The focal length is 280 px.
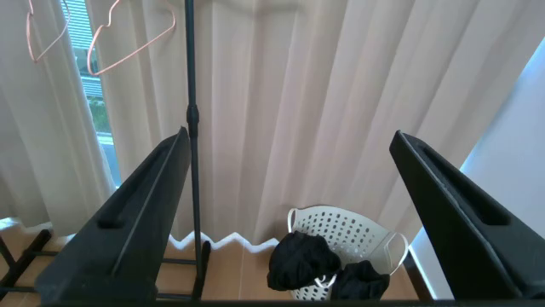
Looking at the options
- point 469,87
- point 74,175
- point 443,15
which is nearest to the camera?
point 443,15

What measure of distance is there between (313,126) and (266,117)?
176 millimetres

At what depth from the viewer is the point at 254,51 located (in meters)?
0.909

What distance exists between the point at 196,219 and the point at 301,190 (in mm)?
451

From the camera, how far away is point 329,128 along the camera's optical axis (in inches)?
39.95

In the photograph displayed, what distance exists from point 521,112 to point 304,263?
0.887 meters

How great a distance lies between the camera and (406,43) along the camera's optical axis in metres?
0.841

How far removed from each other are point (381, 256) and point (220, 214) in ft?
2.338

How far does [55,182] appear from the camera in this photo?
1146 mm

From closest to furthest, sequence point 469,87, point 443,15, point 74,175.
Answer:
point 443,15 < point 469,87 < point 74,175

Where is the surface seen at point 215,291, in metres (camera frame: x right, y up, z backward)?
(-0.242, -0.589, -1.201)

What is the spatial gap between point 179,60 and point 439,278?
1.365 m

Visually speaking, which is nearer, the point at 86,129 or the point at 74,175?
the point at 86,129

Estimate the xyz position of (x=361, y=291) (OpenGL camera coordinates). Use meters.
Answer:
(0.309, -0.466, -0.949)

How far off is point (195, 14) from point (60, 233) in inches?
46.35

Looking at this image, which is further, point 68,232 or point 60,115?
point 68,232

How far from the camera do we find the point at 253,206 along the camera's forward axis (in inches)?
49.63

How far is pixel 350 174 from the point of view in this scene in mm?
1153

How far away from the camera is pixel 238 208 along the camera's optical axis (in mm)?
1336

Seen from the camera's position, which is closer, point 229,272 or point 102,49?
point 102,49

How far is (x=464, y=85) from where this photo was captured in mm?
927

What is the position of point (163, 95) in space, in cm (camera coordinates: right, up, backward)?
(-35.9, 19.7, -93.3)

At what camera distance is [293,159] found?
1.119m
